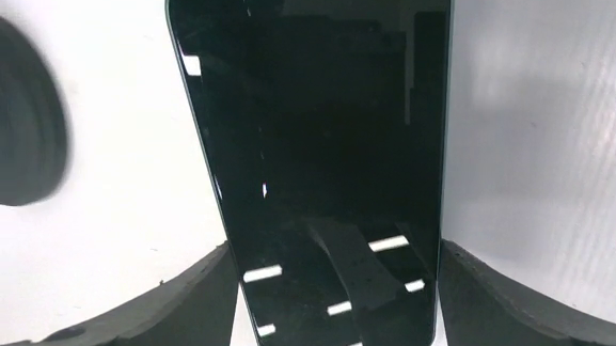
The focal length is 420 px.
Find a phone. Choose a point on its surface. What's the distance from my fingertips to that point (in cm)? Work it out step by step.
Where the fingertips would meet: at (339, 252), depth ≈ 14.9 cm
Phone: at (314, 53), depth ≈ 10.6 cm
Forward = object depth - fingertip depth = 10.6 - 14.9 = -4.3 cm
Right of the fingertips ≈ -0.6 cm
Down from the fingertips ≈ -5.6 cm
Distance = √(forward² + right² + down²) = √((-4.3)² + (-0.6)² + (-5.6)²) = 7.1 cm
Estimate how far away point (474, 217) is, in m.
0.16
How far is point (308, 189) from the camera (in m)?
0.12
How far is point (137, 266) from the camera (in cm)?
24.3
